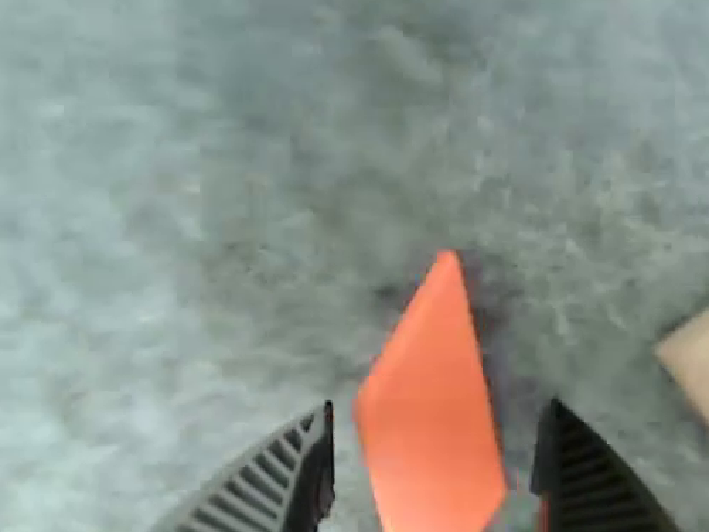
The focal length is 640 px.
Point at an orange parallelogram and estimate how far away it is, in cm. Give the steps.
Location: (430, 430)
Opposite edges: (364, 456), (495, 428)
Apparent size = sqrt((495 - 364)**2 + (456 - 428)**2) = 134 px
Physical size ~ 2.4 cm
Distance = focal length * physical size / apparent size = 640 * 2.4 / 134 = 11.5 cm
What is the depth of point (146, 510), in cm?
14.2
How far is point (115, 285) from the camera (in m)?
0.13
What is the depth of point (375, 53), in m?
0.11
